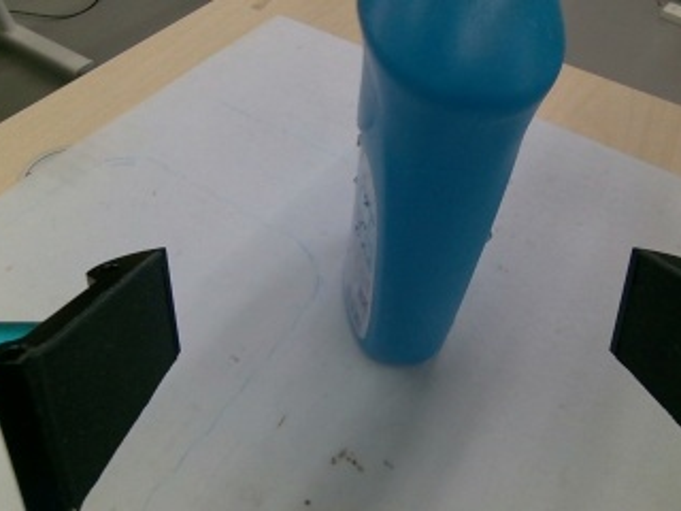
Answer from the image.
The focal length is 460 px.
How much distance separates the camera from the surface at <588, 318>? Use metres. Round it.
That's 0.25 metres.

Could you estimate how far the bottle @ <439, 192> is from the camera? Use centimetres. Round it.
13 centimetres, roughly.

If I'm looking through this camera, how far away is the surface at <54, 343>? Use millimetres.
About 62 millimetres from the camera.

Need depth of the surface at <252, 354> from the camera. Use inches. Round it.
Close to 9 inches.

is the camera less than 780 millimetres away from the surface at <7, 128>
yes

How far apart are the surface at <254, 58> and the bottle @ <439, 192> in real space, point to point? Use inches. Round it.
Roughly 12 inches.

